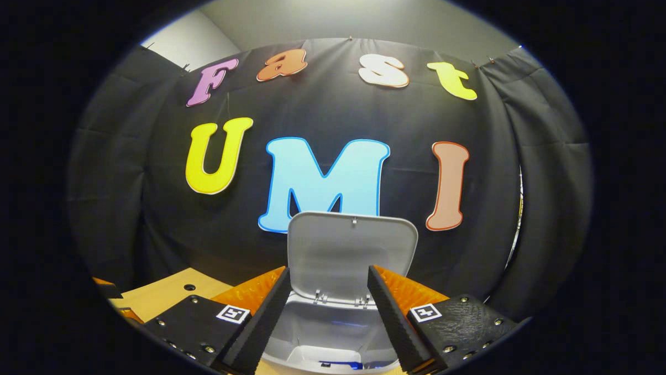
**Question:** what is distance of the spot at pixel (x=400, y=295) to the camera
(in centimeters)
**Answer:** roughly 8.7 cm

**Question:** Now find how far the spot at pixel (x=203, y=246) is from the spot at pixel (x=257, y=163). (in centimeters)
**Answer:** roughly 43.1 cm

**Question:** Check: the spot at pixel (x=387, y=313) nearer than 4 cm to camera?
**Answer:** no

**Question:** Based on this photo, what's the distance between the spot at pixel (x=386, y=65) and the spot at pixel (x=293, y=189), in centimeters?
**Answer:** roughly 61.5 cm

